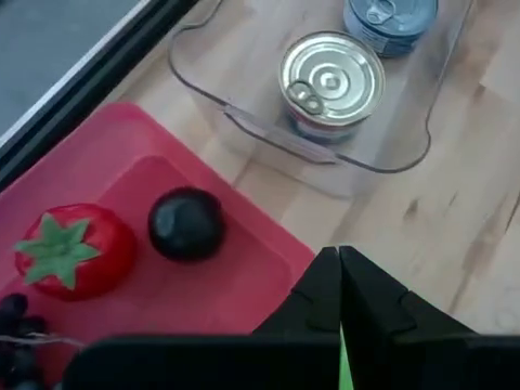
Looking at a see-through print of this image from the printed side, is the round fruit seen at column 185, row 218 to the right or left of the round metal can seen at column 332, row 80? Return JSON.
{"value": "left"}
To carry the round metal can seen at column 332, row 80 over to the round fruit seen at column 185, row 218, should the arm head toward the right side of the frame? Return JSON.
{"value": "no"}
